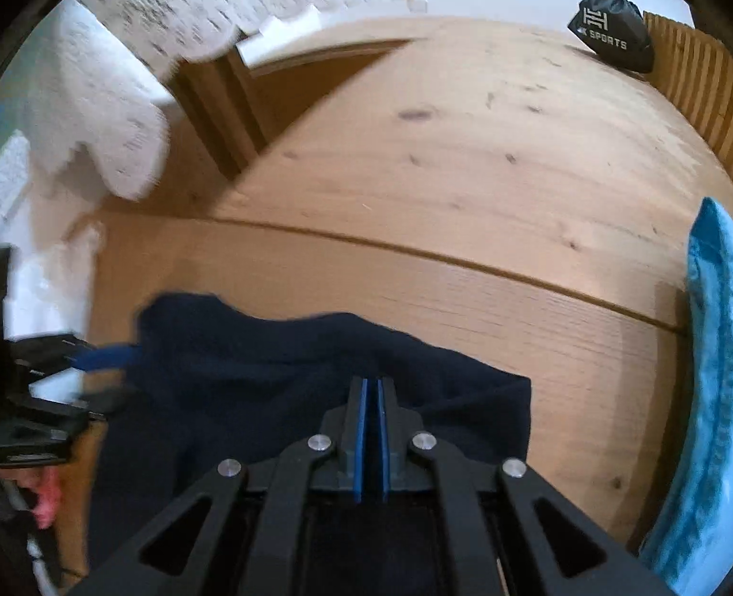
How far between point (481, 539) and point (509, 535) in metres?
0.014

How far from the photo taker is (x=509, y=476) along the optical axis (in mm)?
58

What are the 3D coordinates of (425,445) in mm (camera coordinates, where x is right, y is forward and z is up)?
(16, 72, -40)

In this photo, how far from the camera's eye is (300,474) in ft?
0.206

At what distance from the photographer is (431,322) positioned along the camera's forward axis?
0.191 m

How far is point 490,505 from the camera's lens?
0.058 meters

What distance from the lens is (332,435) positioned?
81 mm

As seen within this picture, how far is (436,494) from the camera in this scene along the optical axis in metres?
0.058

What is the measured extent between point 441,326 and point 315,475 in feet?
0.457

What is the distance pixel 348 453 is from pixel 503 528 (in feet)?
0.152

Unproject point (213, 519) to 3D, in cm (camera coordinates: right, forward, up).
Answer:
(-3.5, 4.5, -4.9)

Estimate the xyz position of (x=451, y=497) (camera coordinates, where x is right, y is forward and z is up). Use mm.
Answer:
(19, 53, -45)

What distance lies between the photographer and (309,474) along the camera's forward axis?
64 millimetres

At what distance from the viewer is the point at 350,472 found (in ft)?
0.220

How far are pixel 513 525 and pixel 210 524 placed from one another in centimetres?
6.9

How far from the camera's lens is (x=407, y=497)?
0.062m
